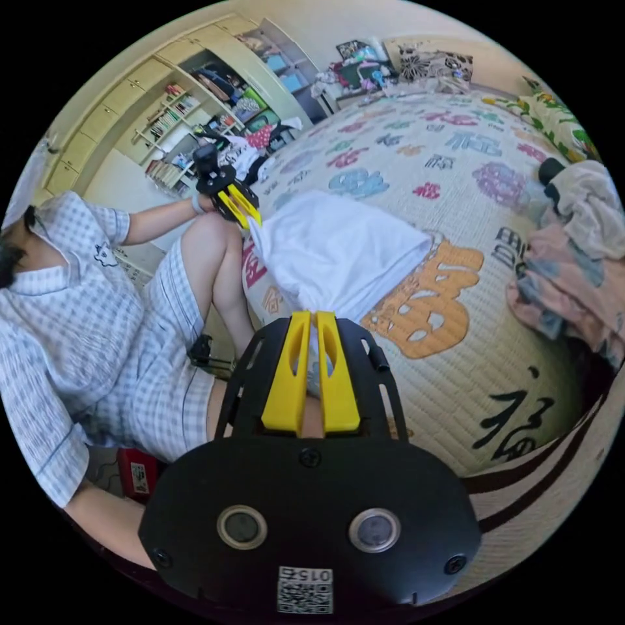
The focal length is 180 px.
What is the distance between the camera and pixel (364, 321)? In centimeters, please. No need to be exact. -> 20 centimeters.
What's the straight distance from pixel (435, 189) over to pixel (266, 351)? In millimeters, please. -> 335 millimeters.
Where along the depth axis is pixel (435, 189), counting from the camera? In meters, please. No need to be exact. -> 0.21 meters.
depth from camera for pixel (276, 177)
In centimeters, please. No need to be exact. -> 55 centimeters.
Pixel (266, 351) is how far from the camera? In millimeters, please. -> 87 millimeters.
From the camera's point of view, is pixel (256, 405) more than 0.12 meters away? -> Nope.
